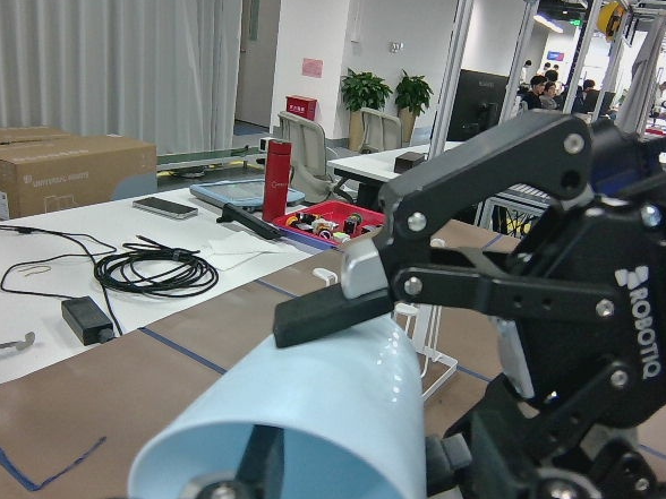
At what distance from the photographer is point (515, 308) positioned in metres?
0.157

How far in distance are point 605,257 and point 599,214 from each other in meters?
0.014

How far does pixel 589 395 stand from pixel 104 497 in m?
0.457

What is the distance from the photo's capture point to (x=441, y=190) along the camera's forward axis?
5.93 inches

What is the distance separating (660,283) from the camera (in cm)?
16.2

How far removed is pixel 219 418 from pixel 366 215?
1.417 m

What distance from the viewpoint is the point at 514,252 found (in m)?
0.177

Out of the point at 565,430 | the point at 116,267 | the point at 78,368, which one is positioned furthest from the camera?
the point at 116,267

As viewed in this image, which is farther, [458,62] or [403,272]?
[458,62]

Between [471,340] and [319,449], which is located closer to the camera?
[319,449]

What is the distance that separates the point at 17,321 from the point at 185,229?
52.0cm

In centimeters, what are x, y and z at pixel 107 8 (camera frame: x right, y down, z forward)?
(-154.0, -164.6, 360.7)

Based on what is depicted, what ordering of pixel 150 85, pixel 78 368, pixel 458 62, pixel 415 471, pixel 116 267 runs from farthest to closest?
pixel 150 85 > pixel 458 62 > pixel 116 267 > pixel 78 368 > pixel 415 471

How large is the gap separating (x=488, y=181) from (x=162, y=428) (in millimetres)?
516

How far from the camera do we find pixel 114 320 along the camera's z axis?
88.8 centimetres

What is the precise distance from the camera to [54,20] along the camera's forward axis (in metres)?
3.362

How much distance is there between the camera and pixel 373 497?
17.7 cm

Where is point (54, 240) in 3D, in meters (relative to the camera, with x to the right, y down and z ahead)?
(-0.606, -0.020, 1.158)

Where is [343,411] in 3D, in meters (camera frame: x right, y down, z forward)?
(0.003, 0.040, 0.131)

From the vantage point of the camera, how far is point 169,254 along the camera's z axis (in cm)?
113.5

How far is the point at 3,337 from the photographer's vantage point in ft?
2.633

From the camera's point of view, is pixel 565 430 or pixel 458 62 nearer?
pixel 565 430

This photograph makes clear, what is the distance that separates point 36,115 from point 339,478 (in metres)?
3.901
